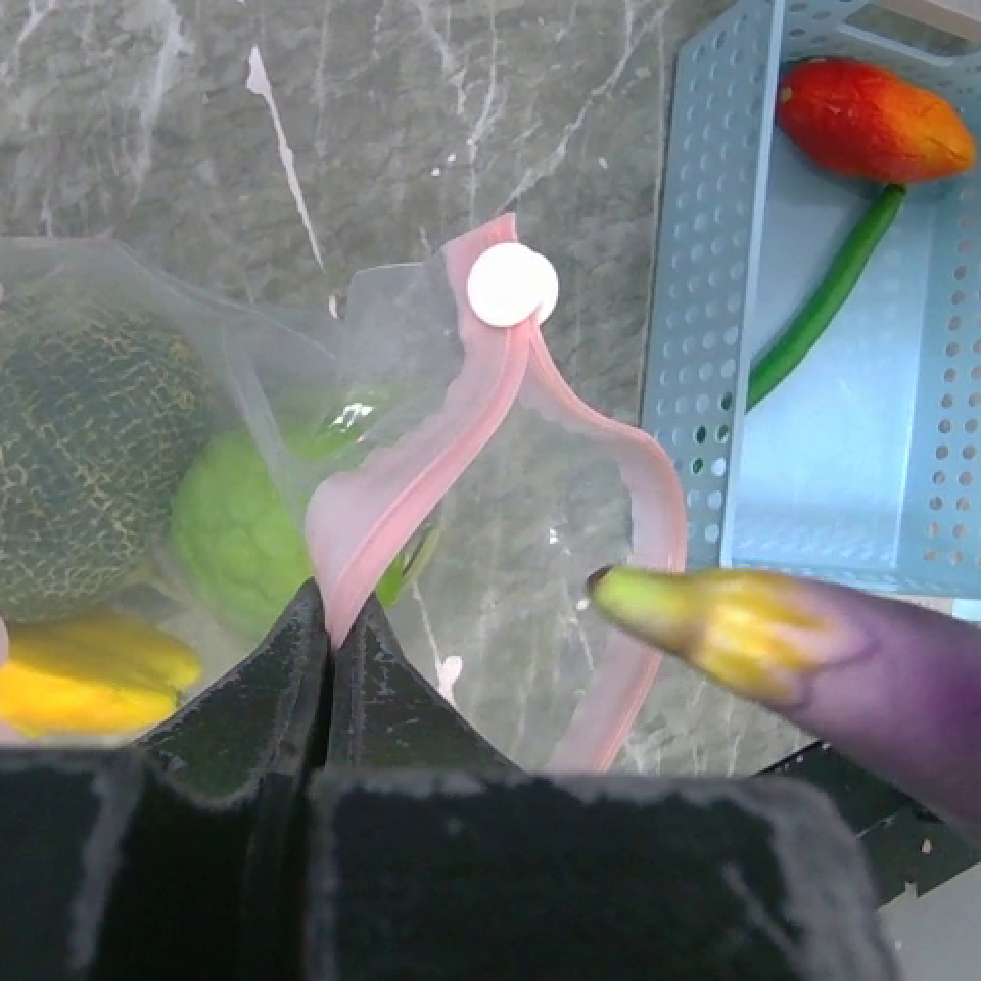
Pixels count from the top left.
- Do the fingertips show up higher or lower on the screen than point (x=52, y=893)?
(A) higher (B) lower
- A
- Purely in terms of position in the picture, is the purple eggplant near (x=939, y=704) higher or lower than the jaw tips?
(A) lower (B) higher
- A
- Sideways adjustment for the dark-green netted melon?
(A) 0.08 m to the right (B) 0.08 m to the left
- B
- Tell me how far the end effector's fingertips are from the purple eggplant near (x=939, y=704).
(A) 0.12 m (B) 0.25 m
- A
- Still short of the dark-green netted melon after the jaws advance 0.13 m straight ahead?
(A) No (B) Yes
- A
